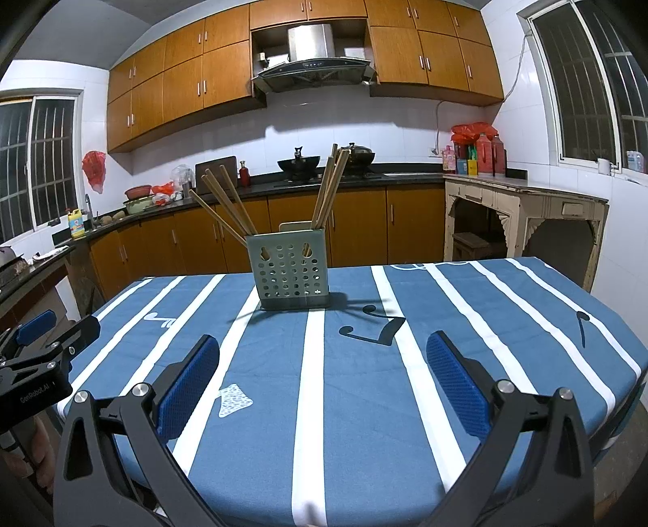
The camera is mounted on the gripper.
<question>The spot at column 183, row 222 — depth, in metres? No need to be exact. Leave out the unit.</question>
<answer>1.63</answer>
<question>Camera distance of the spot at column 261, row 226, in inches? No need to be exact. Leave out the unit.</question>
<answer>64</answer>
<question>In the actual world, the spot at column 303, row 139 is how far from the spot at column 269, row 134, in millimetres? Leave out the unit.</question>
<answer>303</answer>
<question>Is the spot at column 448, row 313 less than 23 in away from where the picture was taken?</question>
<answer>Yep</answer>
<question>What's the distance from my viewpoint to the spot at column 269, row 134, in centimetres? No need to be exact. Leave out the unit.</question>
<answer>192</answer>
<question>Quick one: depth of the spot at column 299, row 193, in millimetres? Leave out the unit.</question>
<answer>1548</answer>
